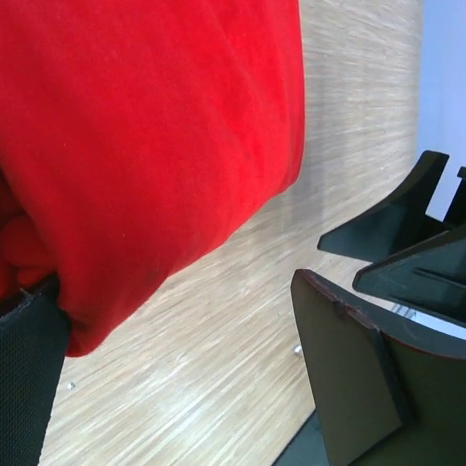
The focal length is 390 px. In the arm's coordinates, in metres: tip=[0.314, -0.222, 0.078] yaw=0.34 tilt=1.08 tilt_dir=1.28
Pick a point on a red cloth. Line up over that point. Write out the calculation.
Red cloth: at (30, 183)
Spot straight below the gripper: (87, 257)
Gap right in the image ~ -0.050 m
Gap up in the image ~ 0.035 m
Image right, in the arm's axes = (cos(yaw), sin(yaw)) = (cos(0.34), sin(0.34)) = (0.943, 0.333)
Image up, in the arm's axes = (-sin(yaw), cos(yaw)) = (-0.333, 0.943)
Move = gap right * image right + gap up * image up = -0.050 * (0.943, 0.333) + 0.035 * (-0.333, 0.943) = (-0.059, 0.016) m
Target = tip + move = (0.314, -0.222) + (-0.059, 0.016) = (0.255, -0.206) m
Distance to move = sqrt((-0.059)**2 + 0.016**2) = 0.061 m
Lined up before moving (within 0.02 m)? 0.061 >= 0.02, so no
